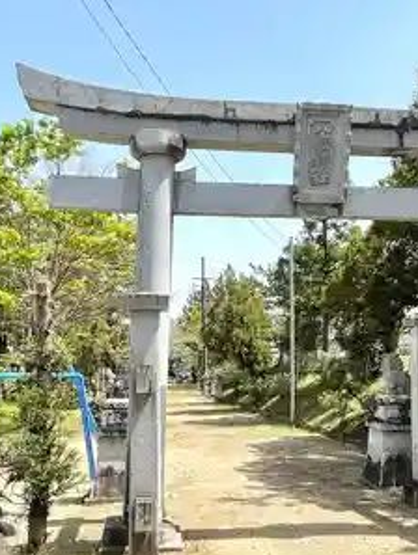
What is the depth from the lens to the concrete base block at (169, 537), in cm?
608.2
